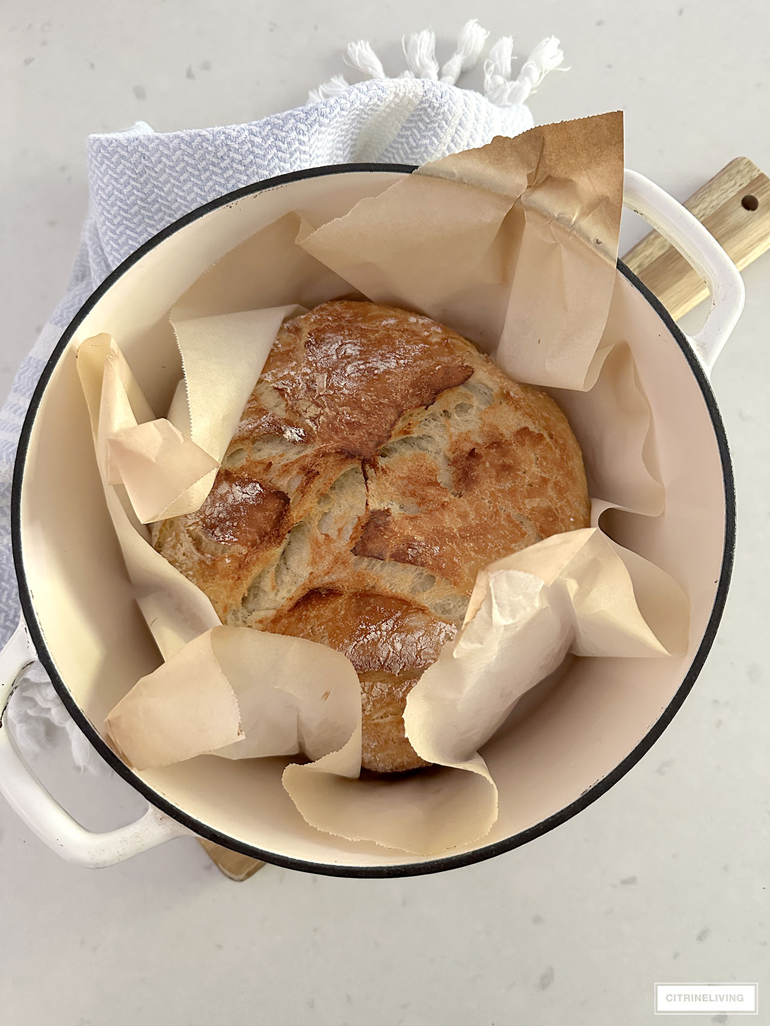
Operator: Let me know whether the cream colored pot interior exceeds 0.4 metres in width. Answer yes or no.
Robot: no
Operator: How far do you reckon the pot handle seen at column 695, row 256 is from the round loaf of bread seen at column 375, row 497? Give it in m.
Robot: From the pot handle seen at column 695, row 256 to the round loaf of bread seen at column 375, row 497 it is 0.153 metres.
